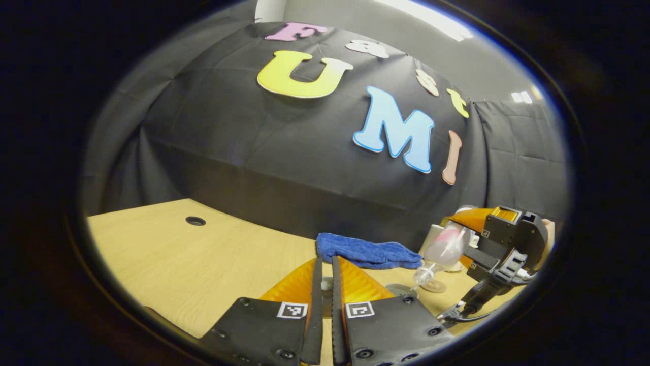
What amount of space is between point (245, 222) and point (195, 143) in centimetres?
37.2

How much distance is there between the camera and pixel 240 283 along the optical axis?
18.3cm

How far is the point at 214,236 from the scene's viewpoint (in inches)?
11.74

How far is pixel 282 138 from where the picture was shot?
483mm

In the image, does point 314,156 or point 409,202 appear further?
point 409,202

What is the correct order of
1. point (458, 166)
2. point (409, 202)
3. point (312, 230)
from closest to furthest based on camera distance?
point (312, 230) < point (409, 202) < point (458, 166)

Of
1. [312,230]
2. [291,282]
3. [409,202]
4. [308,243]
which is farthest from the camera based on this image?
[409,202]

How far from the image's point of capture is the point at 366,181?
54.3 centimetres

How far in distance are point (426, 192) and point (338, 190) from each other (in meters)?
0.398

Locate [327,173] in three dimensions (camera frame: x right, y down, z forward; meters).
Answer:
(0.008, -0.056, 0.516)

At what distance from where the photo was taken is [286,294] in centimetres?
7.6

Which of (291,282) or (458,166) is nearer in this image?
(291,282)

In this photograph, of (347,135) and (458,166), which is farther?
(458,166)

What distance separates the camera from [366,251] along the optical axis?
1.414 feet

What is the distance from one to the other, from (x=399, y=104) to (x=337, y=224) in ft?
2.059

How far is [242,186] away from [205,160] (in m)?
0.178

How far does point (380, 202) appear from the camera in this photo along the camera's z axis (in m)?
0.558

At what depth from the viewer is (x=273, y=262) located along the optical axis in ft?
0.968

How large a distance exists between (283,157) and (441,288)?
0.637 meters

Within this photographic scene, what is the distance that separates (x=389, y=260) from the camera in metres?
0.414

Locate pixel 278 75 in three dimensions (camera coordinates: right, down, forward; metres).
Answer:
(-0.177, -0.489, 0.456)

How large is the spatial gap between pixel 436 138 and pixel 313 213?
2.279 feet

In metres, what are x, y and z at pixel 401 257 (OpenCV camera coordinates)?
(0.241, 0.244, 0.427)
